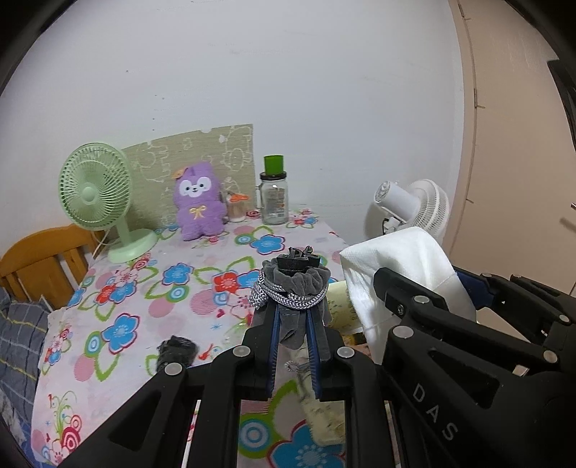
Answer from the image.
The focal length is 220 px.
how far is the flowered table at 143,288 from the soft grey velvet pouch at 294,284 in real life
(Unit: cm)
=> 41.8 centimetres
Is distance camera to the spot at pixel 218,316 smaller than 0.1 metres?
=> no
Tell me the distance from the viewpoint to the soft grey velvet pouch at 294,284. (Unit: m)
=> 0.110 metres
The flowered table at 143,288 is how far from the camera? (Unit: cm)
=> 38.6 centimetres
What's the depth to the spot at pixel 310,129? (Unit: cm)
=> 63.9 centimetres
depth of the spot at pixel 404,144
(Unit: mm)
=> 757 millimetres
